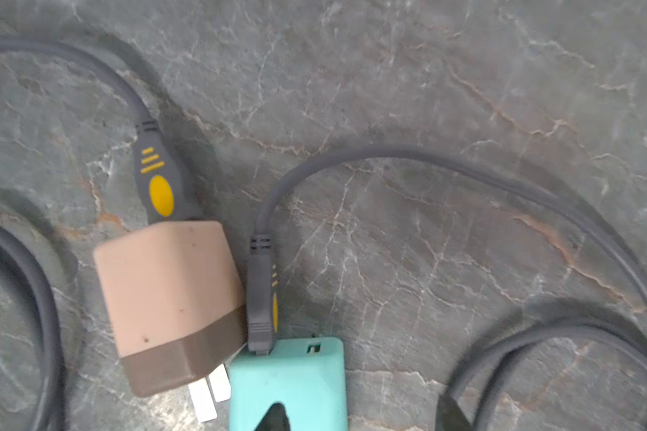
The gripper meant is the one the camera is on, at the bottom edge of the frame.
The gap from the gripper tips to the teal plastic charger cube is around 1.1 inches.
